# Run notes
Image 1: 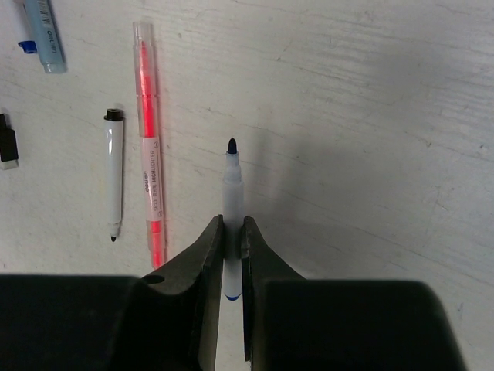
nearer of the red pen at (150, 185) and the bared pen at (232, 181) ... the bared pen
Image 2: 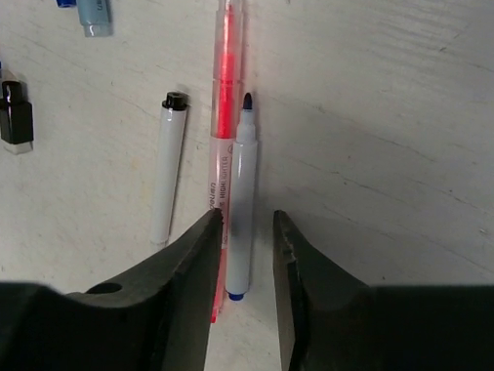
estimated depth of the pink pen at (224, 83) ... 5.3 inches
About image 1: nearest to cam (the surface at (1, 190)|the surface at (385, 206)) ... the surface at (385, 206)
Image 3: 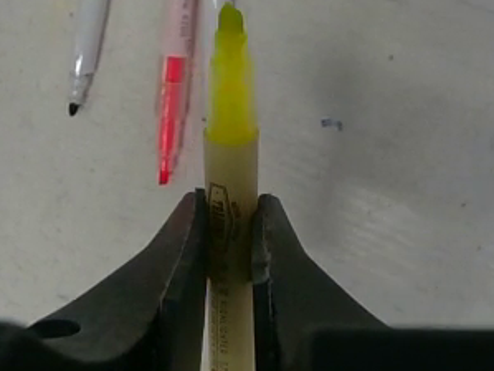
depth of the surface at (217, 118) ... 4.9 inches
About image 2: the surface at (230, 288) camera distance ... 6.5 inches
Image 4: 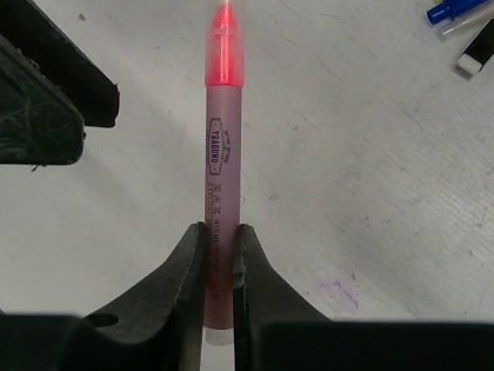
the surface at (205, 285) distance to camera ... 5.6 inches
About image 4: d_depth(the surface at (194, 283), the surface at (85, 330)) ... 2.5 inches
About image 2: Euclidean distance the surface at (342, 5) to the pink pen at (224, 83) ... 1.8 inches
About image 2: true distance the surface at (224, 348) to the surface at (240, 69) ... 5.3 inches
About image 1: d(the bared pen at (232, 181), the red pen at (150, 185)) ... 2.4 inches
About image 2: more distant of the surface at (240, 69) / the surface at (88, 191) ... the surface at (88, 191)
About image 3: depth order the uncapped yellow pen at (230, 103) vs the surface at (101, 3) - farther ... the surface at (101, 3)
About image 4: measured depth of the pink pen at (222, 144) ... 5.5 inches
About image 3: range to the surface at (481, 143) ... 7.4 inches
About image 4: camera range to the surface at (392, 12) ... 10.7 inches
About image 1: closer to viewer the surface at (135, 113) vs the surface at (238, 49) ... the surface at (238, 49)
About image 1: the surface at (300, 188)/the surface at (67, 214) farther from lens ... the surface at (67, 214)
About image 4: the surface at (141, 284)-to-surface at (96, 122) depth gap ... 2.4 inches
